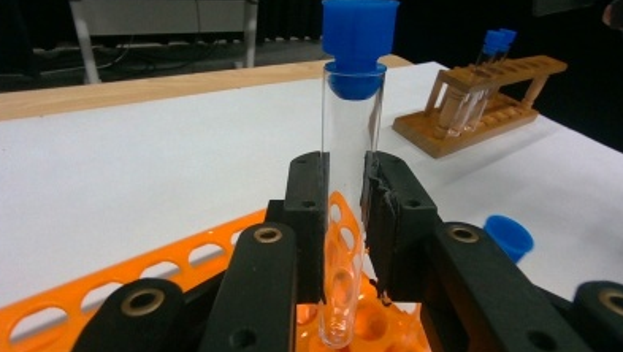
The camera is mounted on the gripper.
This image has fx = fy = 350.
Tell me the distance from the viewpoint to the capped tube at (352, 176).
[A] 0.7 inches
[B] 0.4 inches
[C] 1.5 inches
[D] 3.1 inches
D
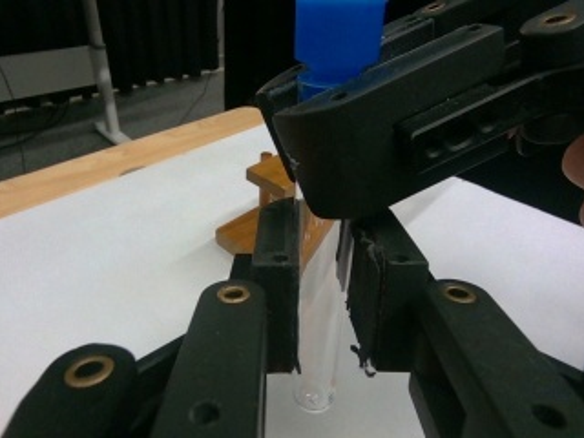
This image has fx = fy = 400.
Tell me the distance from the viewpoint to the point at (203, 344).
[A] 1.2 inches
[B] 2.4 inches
B
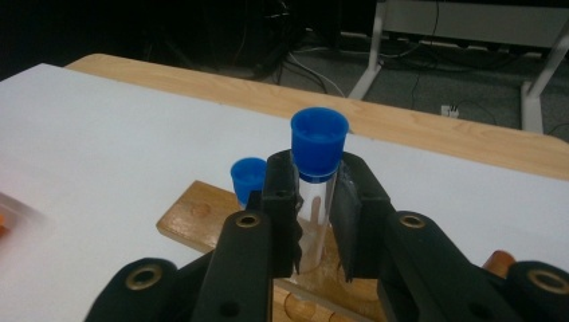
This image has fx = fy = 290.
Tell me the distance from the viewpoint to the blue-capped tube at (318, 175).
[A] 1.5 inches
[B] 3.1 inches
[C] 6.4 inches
B
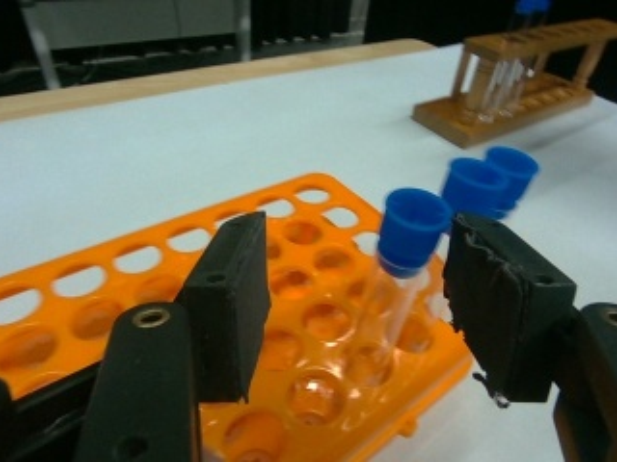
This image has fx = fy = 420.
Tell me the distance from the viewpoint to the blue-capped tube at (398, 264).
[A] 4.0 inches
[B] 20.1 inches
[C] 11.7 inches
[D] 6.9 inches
A
